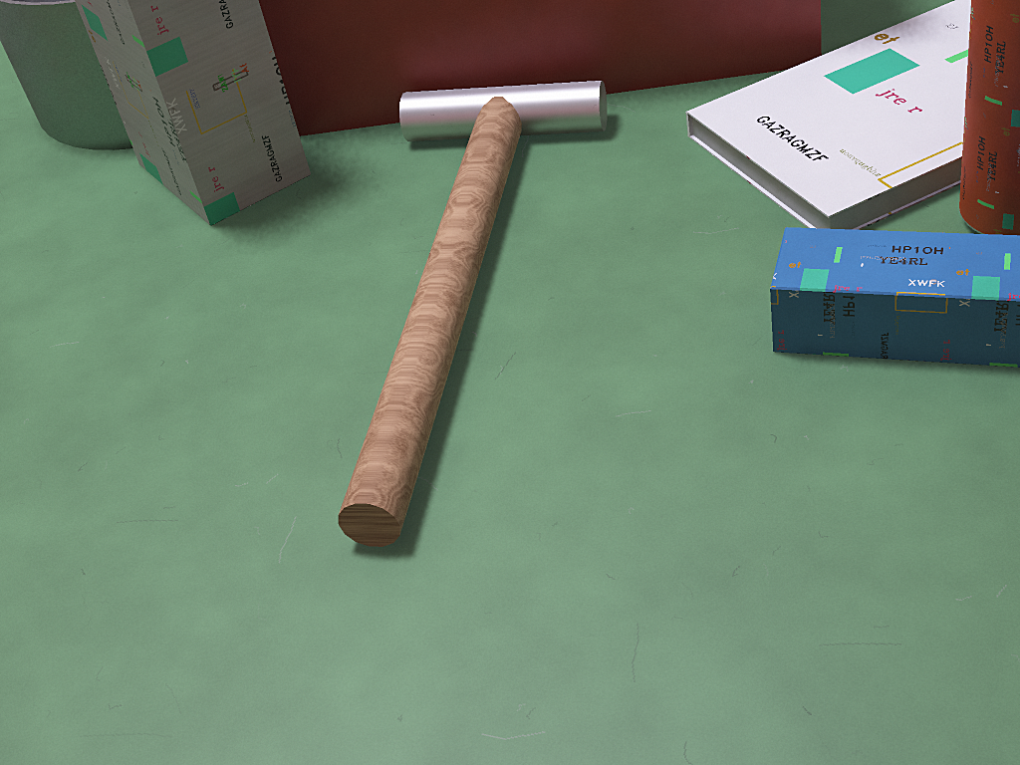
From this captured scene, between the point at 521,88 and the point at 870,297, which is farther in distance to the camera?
the point at 521,88

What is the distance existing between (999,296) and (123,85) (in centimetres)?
46.3

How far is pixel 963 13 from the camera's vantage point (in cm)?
75.1

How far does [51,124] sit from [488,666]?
0.50 meters

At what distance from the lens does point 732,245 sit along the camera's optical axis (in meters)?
0.65

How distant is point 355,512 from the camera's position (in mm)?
532

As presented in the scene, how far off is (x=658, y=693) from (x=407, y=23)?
0.42 m

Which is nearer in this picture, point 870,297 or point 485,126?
point 870,297

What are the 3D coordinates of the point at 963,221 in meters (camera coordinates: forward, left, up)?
(0.640, -0.209, 0.074)

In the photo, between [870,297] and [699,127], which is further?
[699,127]

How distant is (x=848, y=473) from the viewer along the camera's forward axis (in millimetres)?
534

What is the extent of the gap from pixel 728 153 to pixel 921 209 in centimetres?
10.3

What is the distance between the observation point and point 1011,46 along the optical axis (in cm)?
55.8

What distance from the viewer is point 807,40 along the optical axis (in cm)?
75.5

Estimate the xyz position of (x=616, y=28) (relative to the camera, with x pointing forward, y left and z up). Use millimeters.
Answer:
(752, -57, 192)

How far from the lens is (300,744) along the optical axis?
18.90 inches

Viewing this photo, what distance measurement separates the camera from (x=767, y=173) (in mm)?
674

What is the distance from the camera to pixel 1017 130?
58.0 centimetres

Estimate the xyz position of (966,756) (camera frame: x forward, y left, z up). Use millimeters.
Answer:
(436, -143, -117)

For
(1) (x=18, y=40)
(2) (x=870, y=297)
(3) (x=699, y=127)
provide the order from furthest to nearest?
(1) (x=18, y=40) > (3) (x=699, y=127) > (2) (x=870, y=297)

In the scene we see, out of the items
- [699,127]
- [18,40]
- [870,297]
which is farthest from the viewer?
[18,40]

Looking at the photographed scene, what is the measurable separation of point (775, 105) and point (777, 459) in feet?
0.79

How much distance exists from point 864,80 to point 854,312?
201mm
